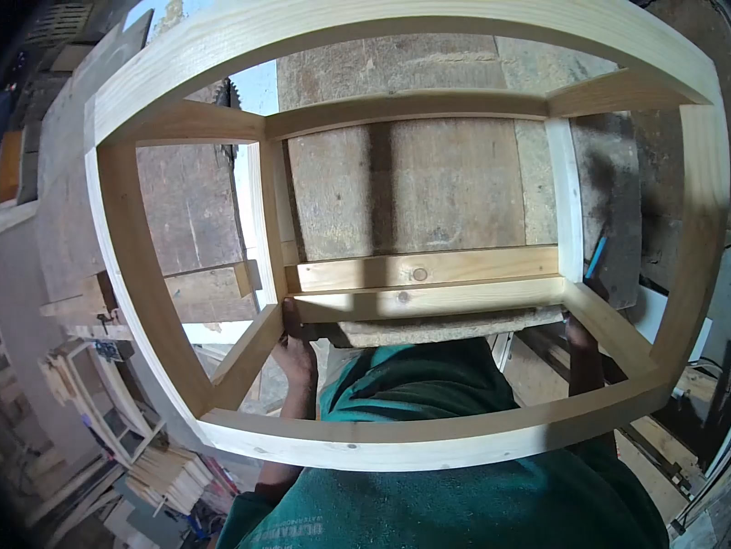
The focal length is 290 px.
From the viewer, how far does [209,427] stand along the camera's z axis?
0.18 m

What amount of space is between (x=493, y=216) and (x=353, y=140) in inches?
8.47

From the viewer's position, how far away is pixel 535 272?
0.34 meters

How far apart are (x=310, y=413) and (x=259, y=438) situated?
8.72 inches

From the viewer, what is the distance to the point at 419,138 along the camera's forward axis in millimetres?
339

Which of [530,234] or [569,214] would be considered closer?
[569,214]

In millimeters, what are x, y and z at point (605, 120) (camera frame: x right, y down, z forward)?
(378, -254, 281)

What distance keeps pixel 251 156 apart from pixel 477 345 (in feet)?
1.56

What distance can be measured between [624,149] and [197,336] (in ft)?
2.67

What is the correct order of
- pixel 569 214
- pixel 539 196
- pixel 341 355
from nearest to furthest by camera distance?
pixel 569 214 < pixel 539 196 < pixel 341 355

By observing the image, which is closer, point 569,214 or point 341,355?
point 569,214

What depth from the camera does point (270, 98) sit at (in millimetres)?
343

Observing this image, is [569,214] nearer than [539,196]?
Yes

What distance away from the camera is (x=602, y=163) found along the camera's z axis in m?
0.30

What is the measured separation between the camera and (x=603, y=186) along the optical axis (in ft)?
1.02

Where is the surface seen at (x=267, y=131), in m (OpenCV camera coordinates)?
(-0.140, -0.198, 0.345)

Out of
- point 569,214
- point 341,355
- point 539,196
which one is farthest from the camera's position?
point 341,355

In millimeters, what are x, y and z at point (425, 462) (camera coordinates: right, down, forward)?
(38, 125, 157)

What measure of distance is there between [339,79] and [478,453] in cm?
44.3

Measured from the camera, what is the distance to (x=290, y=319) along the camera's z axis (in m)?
0.37

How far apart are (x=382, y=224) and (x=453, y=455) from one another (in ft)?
0.96

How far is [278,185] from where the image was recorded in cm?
37.4

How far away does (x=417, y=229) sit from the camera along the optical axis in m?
0.37
